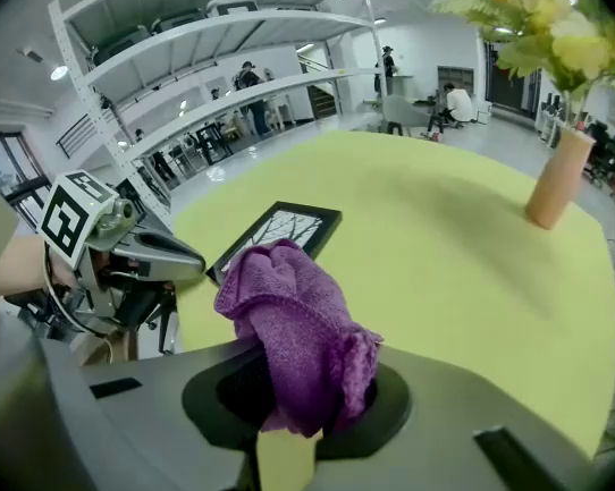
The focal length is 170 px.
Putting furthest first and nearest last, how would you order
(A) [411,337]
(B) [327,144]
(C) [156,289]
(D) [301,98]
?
(D) [301,98] > (B) [327,144] > (C) [156,289] > (A) [411,337]

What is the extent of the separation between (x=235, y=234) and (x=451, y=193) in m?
0.356

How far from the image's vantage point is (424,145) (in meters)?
0.340

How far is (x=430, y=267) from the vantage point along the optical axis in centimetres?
15.7

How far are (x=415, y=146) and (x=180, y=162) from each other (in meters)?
5.398

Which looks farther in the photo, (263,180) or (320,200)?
(263,180)

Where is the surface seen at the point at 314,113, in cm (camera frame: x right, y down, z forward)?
(19.1, -294.6, 329.6)

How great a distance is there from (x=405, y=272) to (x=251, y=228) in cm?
20.4

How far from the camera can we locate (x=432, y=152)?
31.2cm

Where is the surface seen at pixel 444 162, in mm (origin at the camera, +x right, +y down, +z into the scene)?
(280, -169, 280)

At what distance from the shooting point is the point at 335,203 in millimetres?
264

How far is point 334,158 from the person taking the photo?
0.393 meters

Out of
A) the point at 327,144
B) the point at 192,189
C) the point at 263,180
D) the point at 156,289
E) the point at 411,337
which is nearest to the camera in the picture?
the point at 411,337

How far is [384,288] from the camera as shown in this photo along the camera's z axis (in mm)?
156

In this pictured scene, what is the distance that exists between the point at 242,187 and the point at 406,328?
0.430 m

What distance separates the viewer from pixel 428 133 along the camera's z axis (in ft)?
3.714

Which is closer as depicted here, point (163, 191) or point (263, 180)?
point (263, 180)

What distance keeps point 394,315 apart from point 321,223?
131mm

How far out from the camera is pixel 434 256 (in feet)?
0.535

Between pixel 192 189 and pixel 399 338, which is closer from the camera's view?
pixel 399 338

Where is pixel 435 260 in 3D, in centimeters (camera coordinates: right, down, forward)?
(13.6, 1.5, 16.0)

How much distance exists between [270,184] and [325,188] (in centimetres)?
14.0

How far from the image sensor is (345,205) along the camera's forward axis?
0.834 ft
